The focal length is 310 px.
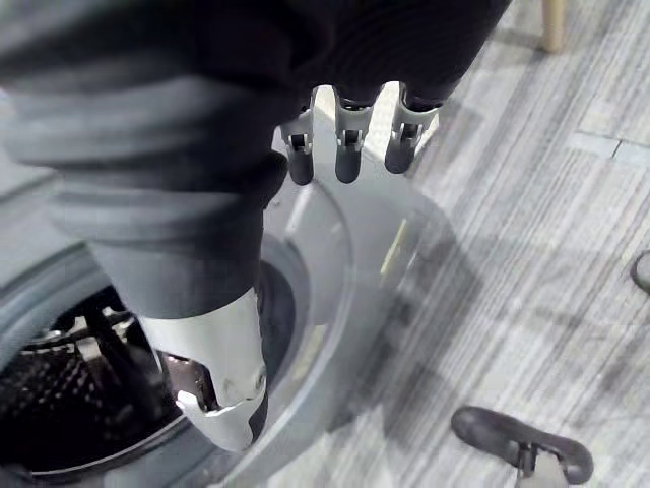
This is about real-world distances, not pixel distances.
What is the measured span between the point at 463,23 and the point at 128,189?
0.221 feet

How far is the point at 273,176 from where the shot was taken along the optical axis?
0.206 ft

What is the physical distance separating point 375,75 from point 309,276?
287 millimetres

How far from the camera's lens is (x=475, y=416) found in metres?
0.518

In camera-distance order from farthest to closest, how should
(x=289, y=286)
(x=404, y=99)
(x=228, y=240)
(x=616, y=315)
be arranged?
(x=616, y=315) > (x=289, y=286) > (x=404, y=99) > (x=228, y=240)

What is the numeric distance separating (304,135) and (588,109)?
22.38 inches

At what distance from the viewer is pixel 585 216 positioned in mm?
466

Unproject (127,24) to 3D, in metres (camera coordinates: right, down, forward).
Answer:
(-0.022, -0.026, 0.034)

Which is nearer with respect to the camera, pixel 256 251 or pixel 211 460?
pixel 256 251

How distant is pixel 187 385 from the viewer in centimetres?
7.5

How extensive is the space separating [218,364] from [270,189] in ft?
0.143

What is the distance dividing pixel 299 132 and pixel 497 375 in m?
0.546

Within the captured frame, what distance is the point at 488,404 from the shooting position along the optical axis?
1.684ft

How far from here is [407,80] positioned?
0.226ft

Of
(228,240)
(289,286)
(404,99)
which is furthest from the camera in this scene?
(289,286)

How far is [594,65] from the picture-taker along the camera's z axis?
0.471 metres

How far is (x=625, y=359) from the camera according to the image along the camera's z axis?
429 mm

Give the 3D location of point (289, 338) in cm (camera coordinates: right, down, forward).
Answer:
(-3.3, 9.9, 36.7)

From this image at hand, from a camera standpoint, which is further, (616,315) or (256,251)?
(616,315)

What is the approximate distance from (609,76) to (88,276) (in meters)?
0.701

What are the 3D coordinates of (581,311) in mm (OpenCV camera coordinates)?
(396, 85, 460)

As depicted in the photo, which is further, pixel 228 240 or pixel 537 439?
pixel 537 439

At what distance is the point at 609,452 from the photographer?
42.5cm
